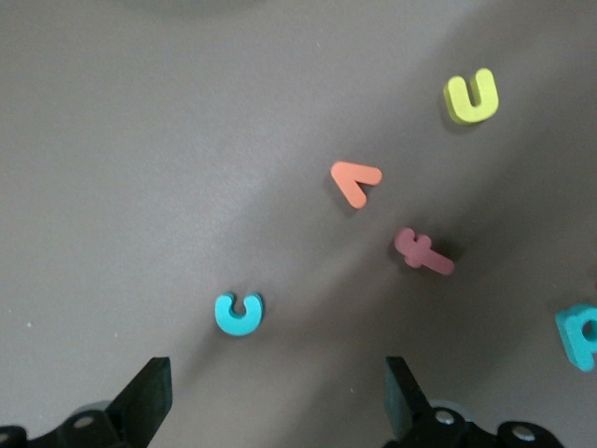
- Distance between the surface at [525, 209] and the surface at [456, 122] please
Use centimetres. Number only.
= 5.9
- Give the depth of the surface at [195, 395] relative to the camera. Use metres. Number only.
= 0.199
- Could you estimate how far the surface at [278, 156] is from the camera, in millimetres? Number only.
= 191
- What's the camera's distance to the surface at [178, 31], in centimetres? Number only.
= 18.7
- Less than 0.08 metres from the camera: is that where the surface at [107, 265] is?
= nope
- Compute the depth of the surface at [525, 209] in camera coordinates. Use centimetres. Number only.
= 19.1
